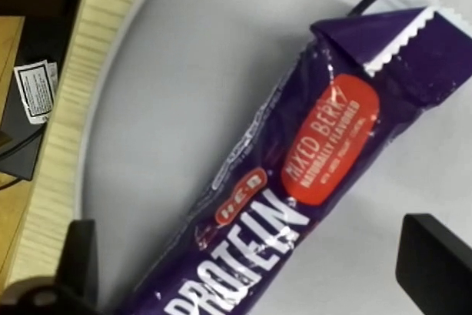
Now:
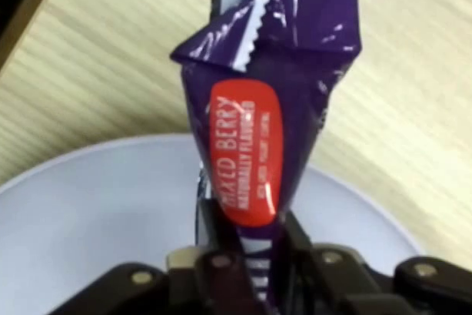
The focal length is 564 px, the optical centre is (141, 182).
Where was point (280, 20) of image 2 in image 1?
moved
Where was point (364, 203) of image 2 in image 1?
out of view
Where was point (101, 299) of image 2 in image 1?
on the gripper
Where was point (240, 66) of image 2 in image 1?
moved
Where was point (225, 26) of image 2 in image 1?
moved
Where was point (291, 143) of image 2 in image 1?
moved
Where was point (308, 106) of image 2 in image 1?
moved
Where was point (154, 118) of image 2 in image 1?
out of view
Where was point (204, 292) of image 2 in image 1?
on the gripper
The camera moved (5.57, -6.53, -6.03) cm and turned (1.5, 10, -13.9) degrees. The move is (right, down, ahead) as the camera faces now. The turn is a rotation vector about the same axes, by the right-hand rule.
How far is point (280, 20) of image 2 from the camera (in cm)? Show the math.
In image 1: it moved, so can't triangulate
Depth ≈ 12.7 cm
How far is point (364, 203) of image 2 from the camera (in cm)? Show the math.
In image 1: out of view, so can't triangulate
Depth ≈ 23.6 cm
